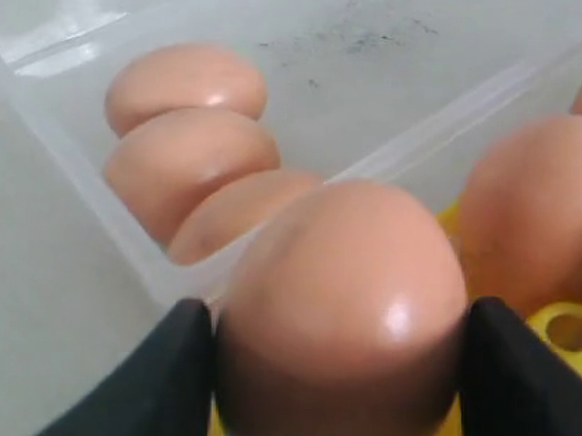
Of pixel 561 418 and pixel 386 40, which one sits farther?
pixel 386 40

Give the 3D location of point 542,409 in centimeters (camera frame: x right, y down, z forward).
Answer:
(3.0, 2.3, 8.3)

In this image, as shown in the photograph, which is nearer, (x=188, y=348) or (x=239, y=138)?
(x=188, y=348)

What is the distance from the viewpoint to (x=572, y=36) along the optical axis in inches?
7.87

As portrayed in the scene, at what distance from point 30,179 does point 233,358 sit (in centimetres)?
20.6

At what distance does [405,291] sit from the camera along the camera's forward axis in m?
0.103

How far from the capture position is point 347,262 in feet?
0.339

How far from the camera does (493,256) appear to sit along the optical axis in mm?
153

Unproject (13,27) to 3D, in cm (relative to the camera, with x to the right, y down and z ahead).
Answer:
(-13.4, -9.3, 34.8)

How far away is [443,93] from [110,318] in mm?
157

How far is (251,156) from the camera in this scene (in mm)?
222

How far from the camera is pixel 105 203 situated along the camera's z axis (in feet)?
0.578

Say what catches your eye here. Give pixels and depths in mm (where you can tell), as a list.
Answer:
- clear box [361,22]
- yellow tray [574,330]: 141 mm
- brown egg [339,335]: 100 mm

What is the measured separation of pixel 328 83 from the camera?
304mm

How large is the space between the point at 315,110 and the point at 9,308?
135mm

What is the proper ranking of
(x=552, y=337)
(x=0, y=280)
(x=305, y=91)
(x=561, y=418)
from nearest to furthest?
(x=561, y=418) < (x=552, y=337) < (x=0, y=280) < (x=305, y=91)

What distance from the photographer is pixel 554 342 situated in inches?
5.63

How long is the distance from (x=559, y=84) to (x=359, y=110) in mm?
98
